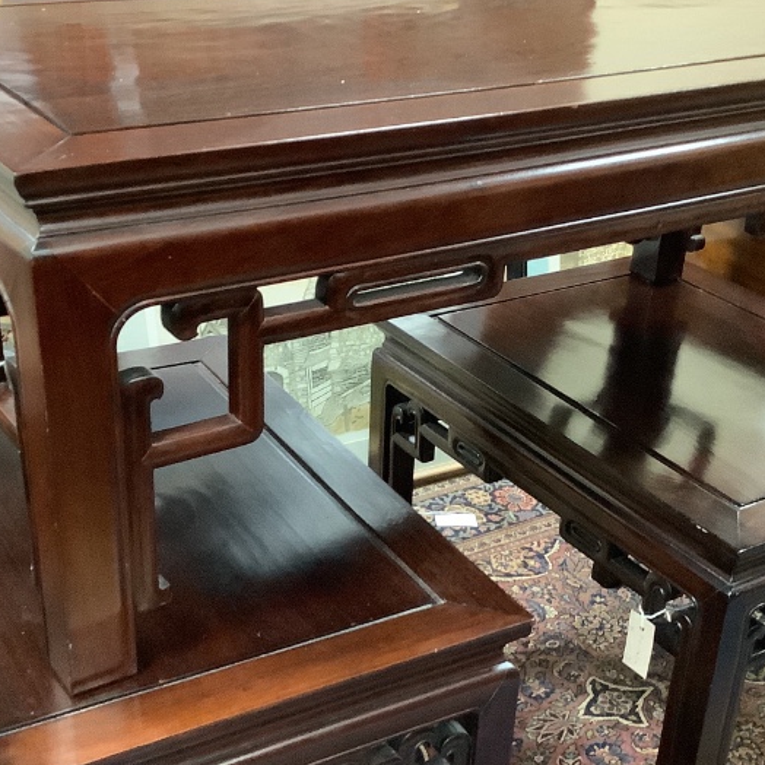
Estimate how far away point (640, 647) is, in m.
1.31
